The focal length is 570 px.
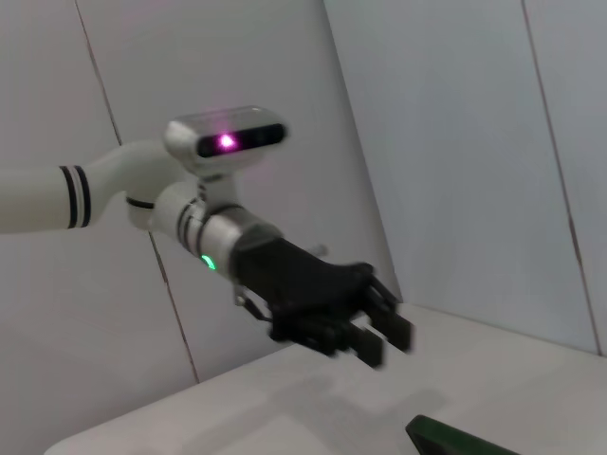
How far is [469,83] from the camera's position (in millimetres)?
718

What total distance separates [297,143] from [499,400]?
53.5 centimetres

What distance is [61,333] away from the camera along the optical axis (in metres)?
0.826

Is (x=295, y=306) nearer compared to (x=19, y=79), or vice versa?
(x=295, y=306)

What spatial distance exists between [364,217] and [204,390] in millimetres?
401

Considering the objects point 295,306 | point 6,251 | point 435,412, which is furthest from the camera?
point 6,251

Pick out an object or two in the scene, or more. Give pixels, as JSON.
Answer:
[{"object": "case", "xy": [455, 439]}]

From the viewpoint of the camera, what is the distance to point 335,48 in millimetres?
983

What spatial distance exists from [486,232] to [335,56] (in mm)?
413

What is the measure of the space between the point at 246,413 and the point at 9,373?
356mm

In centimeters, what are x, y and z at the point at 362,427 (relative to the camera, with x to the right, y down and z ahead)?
(5.5, 20.7, 60.2)

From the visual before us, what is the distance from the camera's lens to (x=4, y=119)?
0.799m

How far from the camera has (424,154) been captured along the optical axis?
0.845 meters

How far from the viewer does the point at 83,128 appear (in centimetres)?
83.7

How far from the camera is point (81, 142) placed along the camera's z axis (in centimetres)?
83.6

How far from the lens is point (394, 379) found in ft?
2.284

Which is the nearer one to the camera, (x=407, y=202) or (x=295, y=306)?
(x=295, y=306)

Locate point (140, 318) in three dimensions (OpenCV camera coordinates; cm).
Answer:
(-25.3, 13.6, 86.6)
